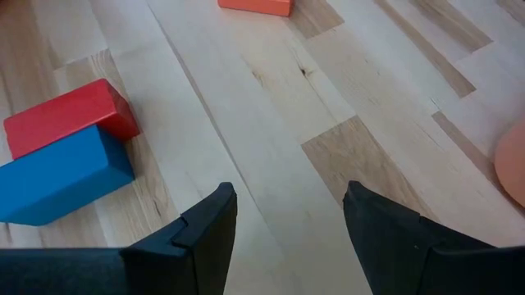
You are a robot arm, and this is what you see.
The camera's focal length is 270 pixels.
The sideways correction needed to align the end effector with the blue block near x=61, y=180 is 0.12 metres to the left.
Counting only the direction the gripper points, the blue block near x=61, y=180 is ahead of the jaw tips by 0.03 metres.
